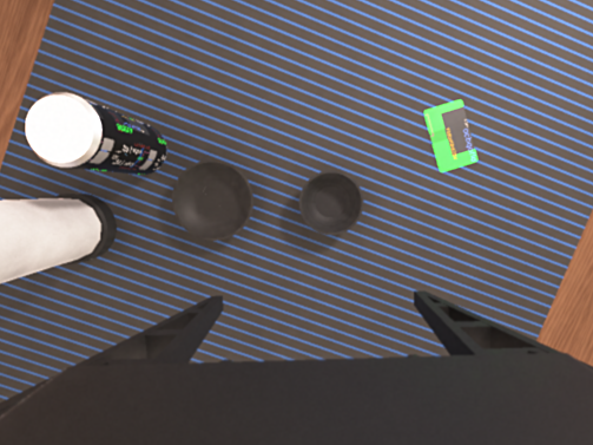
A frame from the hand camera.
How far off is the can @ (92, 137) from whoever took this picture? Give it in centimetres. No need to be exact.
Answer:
26
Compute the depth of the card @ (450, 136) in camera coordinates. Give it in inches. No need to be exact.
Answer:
14
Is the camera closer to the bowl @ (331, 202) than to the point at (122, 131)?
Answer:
no
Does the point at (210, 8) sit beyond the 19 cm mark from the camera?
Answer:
yes
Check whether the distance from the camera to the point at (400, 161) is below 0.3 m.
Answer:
no
